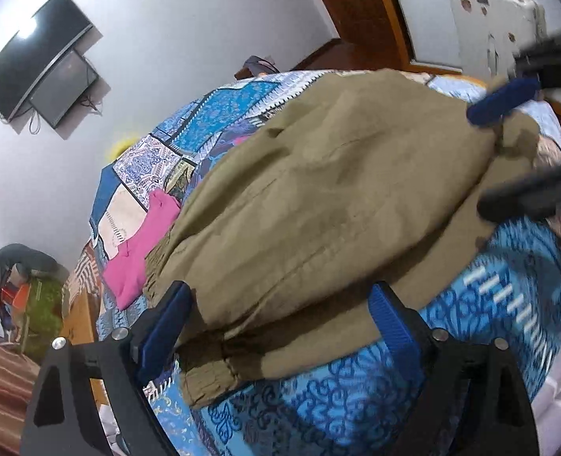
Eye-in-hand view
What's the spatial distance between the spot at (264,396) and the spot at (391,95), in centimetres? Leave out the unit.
28.1
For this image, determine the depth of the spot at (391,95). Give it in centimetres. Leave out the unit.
20.5
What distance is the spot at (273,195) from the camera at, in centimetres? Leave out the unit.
13.6
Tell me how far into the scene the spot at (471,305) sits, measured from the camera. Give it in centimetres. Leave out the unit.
8.7
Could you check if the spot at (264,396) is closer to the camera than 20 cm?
Yes
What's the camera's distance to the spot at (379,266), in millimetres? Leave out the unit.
105
